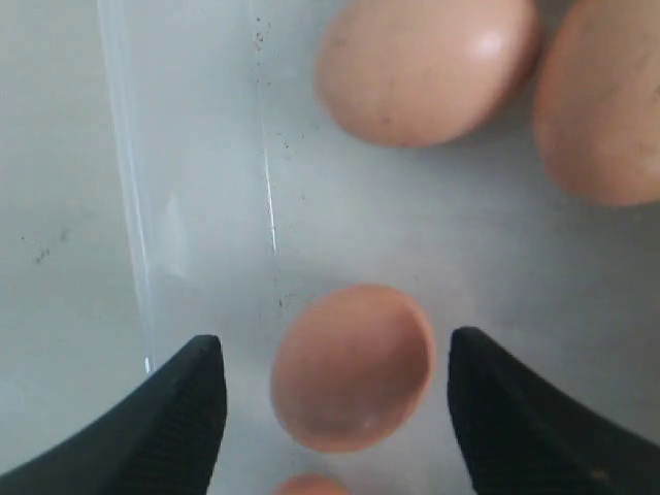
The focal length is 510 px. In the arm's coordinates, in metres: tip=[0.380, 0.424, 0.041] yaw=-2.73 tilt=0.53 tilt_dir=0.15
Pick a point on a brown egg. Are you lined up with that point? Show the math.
Brown egg: pixel (351, 366)
Spot straight below the gripper: (368, 339)
Error right in the image ~ -0.003 m
Error up in the image ~ -0.006 m
Image right, in the arm's axes = (cos(yaw), sin(yaw)) = (cos(-2.73), sin(-2.73)) = (-0.916, -0.400)
Image up, in the arm's axes = (-sin(yaw), cos(yaw)) = (0.400, -0.916)
Move = error right * image right + error up * image up = -0.003 * (-0.916, -0.400) + (-0.006) * (0.400, -0.916) = (0.000, 0.007) m
New position = tip + move = (0.380, 0.424) + (0.000, 0.007) = (0.380, 0.431) m
Distance to move = sqrt(0.000**2 + 0.007**2) = 0.007 m
Lined up (within 0.02 m)? 0.007 < 0.02, so yes
